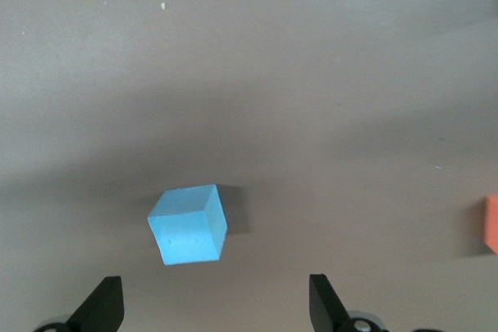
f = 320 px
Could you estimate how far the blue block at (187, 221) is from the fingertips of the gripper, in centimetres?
approx. 14.1cm
